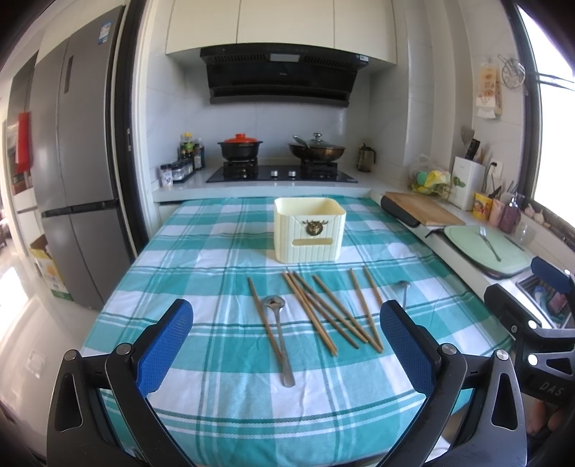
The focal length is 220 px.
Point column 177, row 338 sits 8.9 centimeters from the camera.
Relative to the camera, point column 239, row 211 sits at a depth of 82.0 centimeters.
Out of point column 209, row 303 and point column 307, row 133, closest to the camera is point column 209, row 303.
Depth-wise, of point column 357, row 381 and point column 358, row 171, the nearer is point column 357, row 381.
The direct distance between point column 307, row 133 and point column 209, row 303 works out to 131.5 centimeters.
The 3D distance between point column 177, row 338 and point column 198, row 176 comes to 118.4 centimeters.
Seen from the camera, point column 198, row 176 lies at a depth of 112.5 centimeters.
